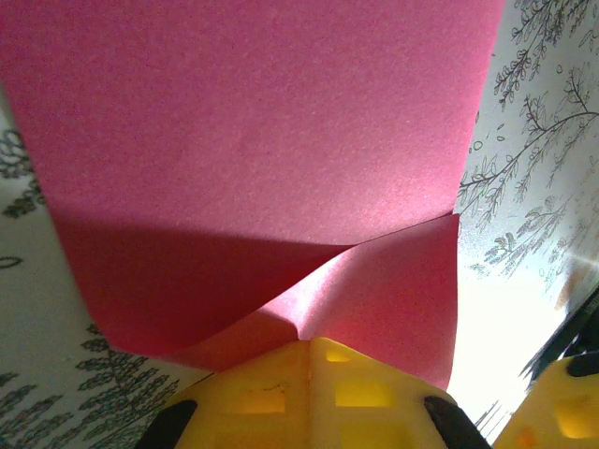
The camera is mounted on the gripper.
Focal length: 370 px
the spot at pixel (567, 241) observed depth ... 22.2 centimetres.
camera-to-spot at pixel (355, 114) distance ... 7.4 centimetres.
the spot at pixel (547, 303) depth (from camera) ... 24.9 centimetres.
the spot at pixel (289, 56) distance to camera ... 6.1 centimetres.
